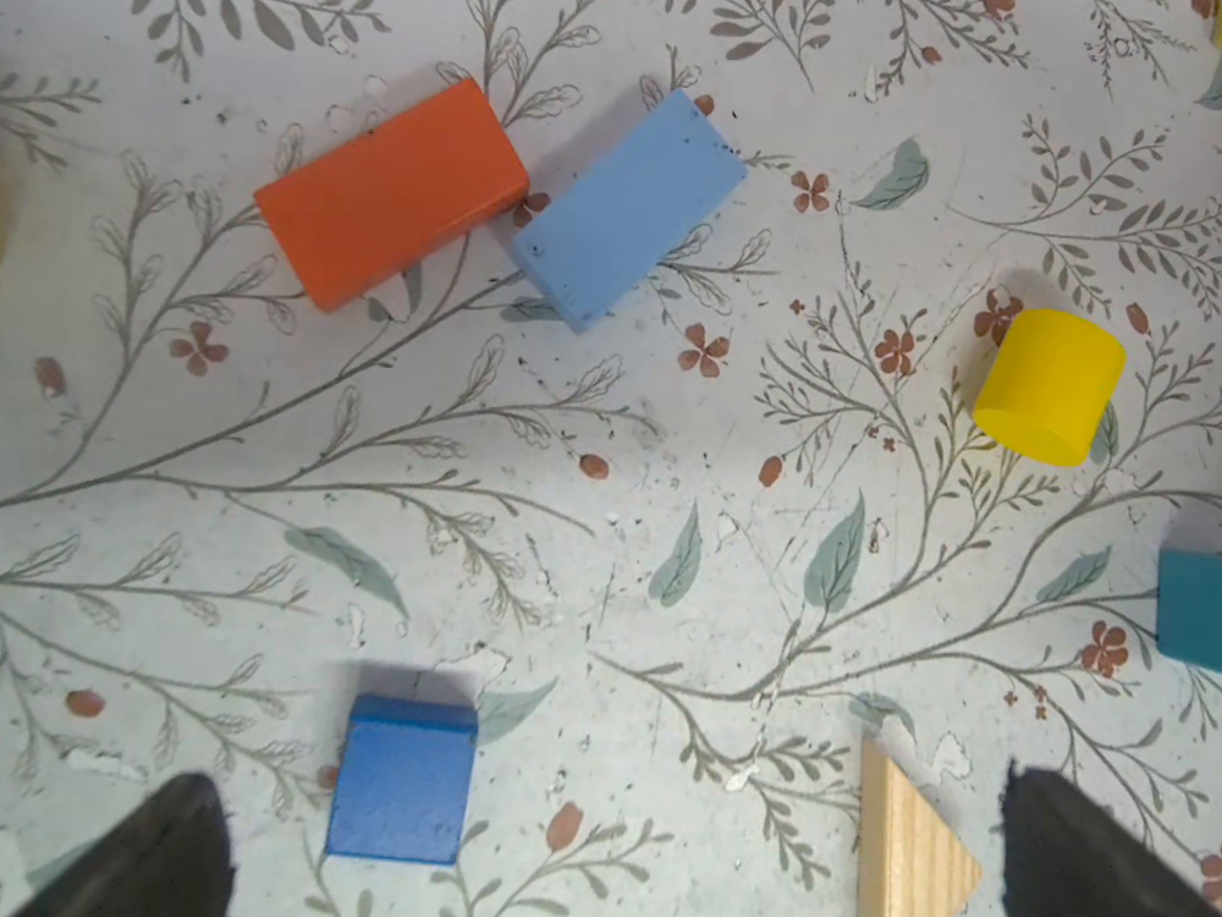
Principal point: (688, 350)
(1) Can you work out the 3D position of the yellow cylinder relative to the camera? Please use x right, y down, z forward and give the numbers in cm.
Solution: (11.4, 0.6, 21.7)
